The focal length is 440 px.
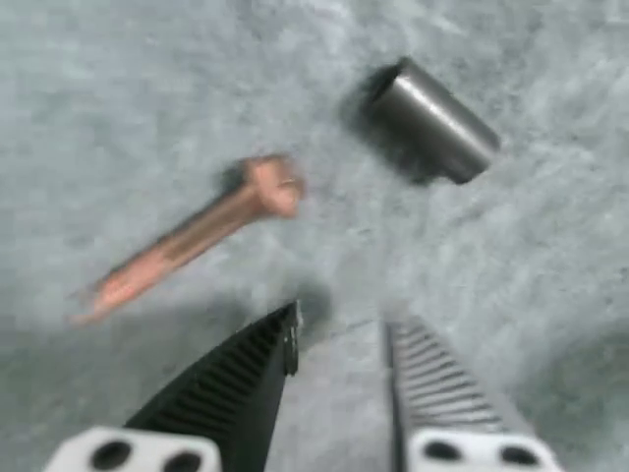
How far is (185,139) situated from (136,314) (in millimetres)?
61

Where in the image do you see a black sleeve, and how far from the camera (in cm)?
(432, 120), 11.4 cm

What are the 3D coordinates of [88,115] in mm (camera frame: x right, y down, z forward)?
(-58, -30, 114)

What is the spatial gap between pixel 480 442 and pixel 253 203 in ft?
0.26

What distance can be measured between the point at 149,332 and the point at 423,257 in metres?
0.09

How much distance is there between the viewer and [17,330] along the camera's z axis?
0.14m

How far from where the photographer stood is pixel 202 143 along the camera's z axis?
0.12 metres

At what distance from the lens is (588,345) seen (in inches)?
6.53

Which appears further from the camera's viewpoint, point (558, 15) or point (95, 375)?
point (95, 375)

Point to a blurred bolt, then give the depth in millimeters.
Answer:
(188, 237), 128 millimeters

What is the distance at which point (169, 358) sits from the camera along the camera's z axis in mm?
151

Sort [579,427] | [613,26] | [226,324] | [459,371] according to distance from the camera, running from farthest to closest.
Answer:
[579,427]
[226,324]
[613,26]
[459,371]

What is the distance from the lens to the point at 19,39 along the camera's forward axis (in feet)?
0.34

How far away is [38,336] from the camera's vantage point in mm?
144

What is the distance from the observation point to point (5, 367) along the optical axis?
0.485ft

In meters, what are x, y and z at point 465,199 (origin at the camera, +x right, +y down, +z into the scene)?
(0.045, -0.011, 0.135)

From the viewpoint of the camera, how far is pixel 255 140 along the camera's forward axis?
0.12 meters

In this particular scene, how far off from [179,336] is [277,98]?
0.08 metres

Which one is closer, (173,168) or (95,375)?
(173,168)
